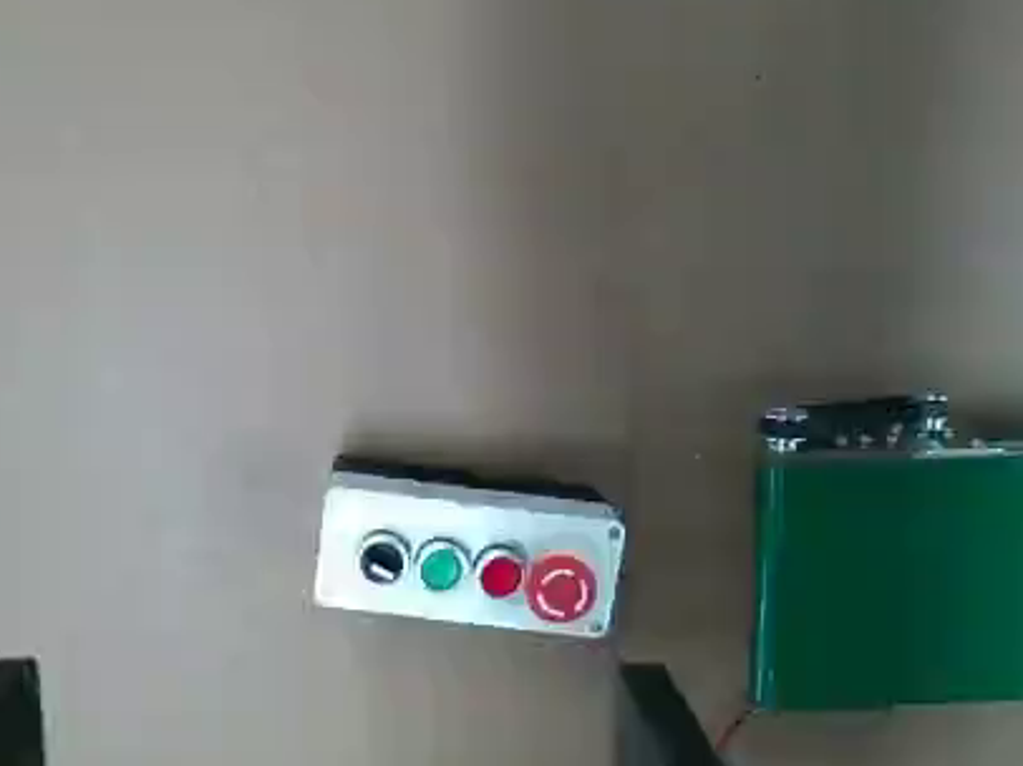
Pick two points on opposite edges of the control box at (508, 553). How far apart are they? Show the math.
Real size ≈ 16.9 cm
Edge pixels: (320, 531), (618, 567)
Size in pixels = sqrt((618 - 320)^2 + (567 - 531)^2) = 300 px
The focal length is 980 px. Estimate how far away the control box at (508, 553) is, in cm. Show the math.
Depth = focal length * real size / size in pixels = 980 * 16.9 / 300 = 55.2 cm
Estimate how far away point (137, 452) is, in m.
0.609
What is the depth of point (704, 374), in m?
0.603
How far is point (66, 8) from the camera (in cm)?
56.2
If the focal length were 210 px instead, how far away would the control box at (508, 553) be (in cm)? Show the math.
Depth = focal length * real size / size in pixels = 210 * 16.9 / 300 = 11.8 cm
